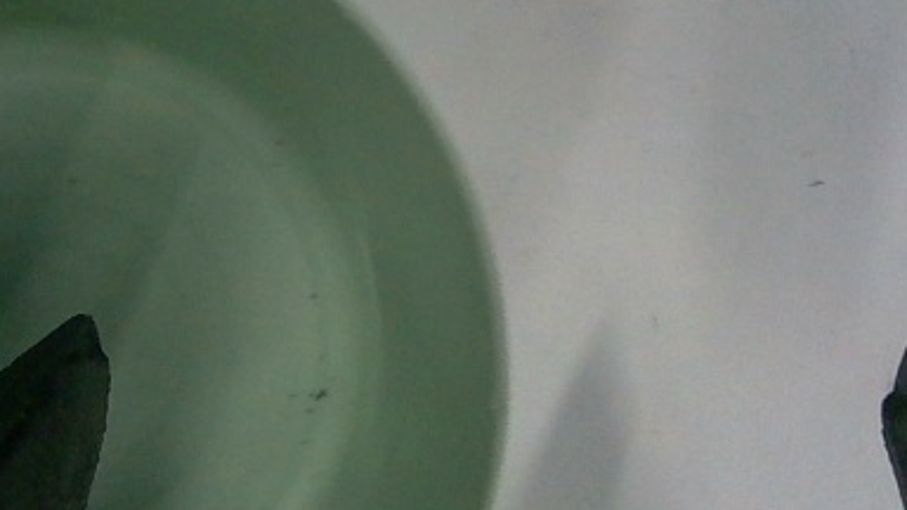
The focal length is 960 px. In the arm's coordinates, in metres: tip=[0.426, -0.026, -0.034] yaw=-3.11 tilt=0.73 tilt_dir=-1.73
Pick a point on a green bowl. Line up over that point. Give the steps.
Green bowl: at (67, 194)
Where the gripper would land: (425, 348)
Error right in the picture ≈ -0.053 m
Error up in the picture ≈ 0.021 m
Picture right, in the arm's axes = (cos(yaw), sin(yaw)) = (cos(-3.11), sin(-3.11)) = (-1.000, -0.032)
Picture up, in the arm's axes = (-sin(yaw), cos(yaw)) = (0.032, -1.000)
Move = error right × picture right + error up × picture up = -0.053 × (-1.000, -0.032) + 0.021 × (0.032, -1.000) = (0.054, -0.019) m
Target = tip + move = (0.426, -0.026) + (0.054, -0.019) = (0.480, -0.045) m
Length of the move = √(0.054² + (-0.019)²) = 0.057 m
Lined up already (within 0.02 m)? 0.057 ≥ 0.02, so no
